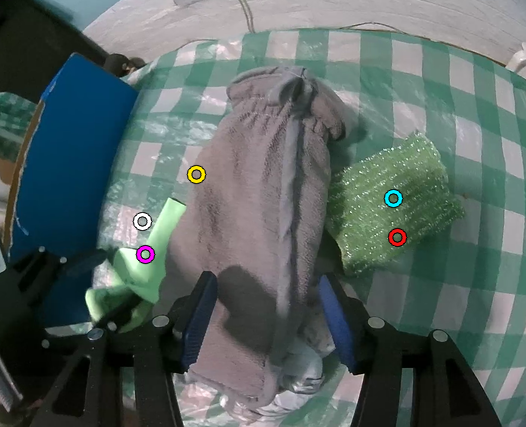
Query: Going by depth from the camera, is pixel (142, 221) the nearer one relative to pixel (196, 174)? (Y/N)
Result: N.
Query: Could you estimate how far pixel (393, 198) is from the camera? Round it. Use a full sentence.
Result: Along the camera's viewing axis, pixel (393, 198) is 0.14 meters out.
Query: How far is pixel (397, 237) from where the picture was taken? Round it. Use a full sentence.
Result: From where the picture was taken, pixel (397, 237) is about 0.14 meters away.
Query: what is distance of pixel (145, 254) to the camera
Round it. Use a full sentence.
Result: From where the picture was taken, pixel (145, 254) is about 0.19 meters away.
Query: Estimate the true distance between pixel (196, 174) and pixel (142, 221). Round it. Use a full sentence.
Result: The 3D distance between pixel (196, 174) and pixel (142, 221) comes to 0.10 meters.
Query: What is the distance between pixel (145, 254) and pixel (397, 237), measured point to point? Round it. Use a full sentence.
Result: From pixel (145, 254) to pixel (397, 237) it is 0.21 meters.
